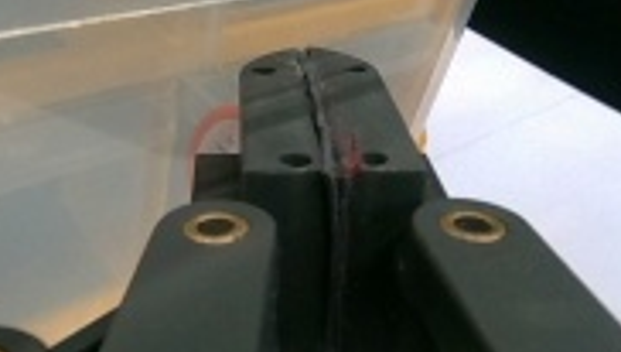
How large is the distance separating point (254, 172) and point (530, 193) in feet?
1.093

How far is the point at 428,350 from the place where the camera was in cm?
8.3

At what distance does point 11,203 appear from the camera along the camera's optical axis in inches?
7.44

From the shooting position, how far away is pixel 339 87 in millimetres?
119

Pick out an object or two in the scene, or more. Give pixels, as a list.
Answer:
- drawer (52,8)

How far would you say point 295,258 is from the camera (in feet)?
0.304

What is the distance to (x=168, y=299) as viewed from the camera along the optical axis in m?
0.069

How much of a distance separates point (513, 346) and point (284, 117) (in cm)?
5.1

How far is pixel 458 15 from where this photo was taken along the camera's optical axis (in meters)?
0.294

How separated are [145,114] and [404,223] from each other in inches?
5.14

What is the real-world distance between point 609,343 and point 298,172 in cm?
4.0

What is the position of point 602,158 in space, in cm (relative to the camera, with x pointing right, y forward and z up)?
(16.8, 44.1, 1.0)

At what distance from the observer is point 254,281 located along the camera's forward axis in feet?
0.235

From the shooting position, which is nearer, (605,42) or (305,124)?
(305,124)

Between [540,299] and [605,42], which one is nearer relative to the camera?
[540,299]

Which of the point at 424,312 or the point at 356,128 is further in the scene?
the point at 356,128

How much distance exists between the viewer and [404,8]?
0.274 metres

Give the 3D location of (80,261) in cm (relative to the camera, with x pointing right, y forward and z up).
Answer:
(-7.1, 22.3, -2.6)
